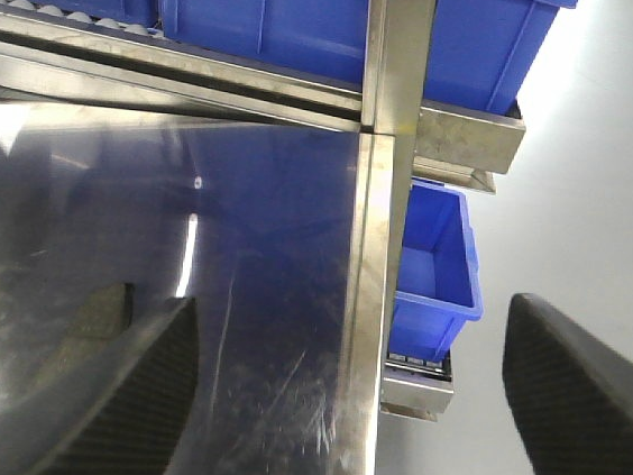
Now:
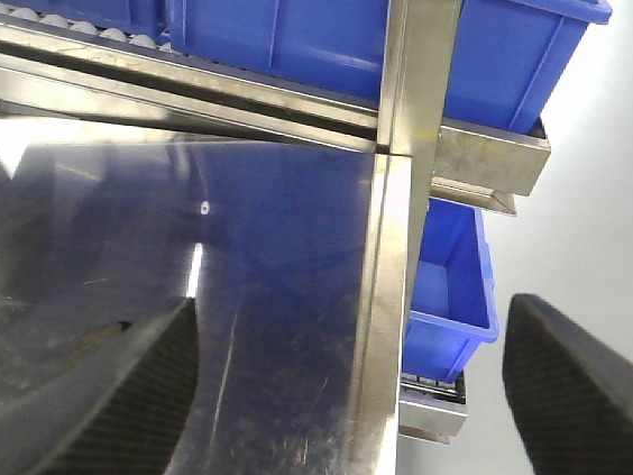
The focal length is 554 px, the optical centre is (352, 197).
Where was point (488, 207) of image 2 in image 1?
[469, 186]
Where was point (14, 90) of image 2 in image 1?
[13, 76]
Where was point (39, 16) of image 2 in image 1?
[36, 7]
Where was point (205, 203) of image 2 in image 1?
[199, 179]
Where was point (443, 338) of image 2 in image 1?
[429, 318]
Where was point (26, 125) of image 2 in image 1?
[25, 109]
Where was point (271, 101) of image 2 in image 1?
[260, 85]
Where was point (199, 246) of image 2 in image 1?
[194, 216]
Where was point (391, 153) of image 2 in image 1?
[375, 132]
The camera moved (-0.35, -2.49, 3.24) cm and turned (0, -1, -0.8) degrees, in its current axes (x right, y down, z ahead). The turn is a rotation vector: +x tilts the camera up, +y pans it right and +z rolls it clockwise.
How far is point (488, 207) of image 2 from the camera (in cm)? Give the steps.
In image 1: (469, 186)
Lens distortion: small
With the camera's turn undone = (469, 186) rotated by (0, 1, 0.8) degrees = (479, 188)
Disparity in y = 188 − 207 = -19 px
Pixels from centre = 188 − 197 = -9 px
Depth = (focal length × move down − pixels from centre × move ahead) ÷ disparity = (554 × (-2.49) − (-9) × 3.24) ÷ (-19) = (-1379.46 − (-29.16)) ÷ (-19) = -1350.3 ÷ (-19) = 71.1 cm
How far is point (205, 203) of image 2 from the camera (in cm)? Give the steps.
In image 1: (199, 179)
Lens distortion: small
With the camera's turn undone = (199, 179) rotated by (0, 1, 0.8) degrees = (210, 177)
Disparity in y = 177 − 203 = -26 px
Pixels from centre = 177 − 197 = -20 px
Depth = (focal length × move down − pixels from centre × move ahead) ÷ disparity = (554 × (-2.49) − (-20) × 3.24) ÷ (-26) = (-1379.46 − (-64.8)) ÷ (-26) = -1314.66 ÷ (-26) = 50.6 cm
